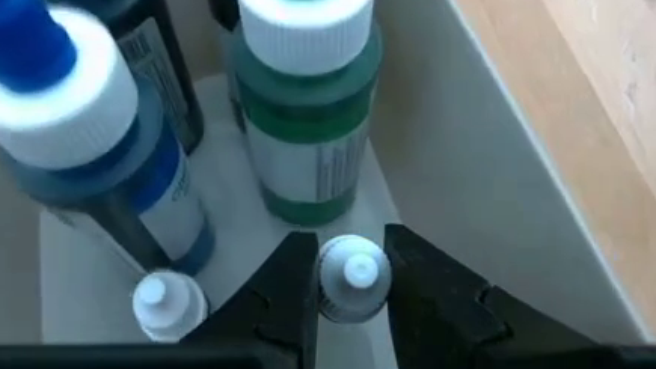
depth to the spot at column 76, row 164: 0.09 m
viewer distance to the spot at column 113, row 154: 0.09 m
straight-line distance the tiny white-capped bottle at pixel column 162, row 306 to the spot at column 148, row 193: 0.03 m
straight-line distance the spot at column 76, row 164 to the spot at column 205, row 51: 0.10 m
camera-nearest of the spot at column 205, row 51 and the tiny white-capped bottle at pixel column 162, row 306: The tiny white-capped bottle at pixel column 162, row 306
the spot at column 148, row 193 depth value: 0.10 m
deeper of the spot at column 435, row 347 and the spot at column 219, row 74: The spot at column 219, row 74
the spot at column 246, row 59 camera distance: 0.10 m
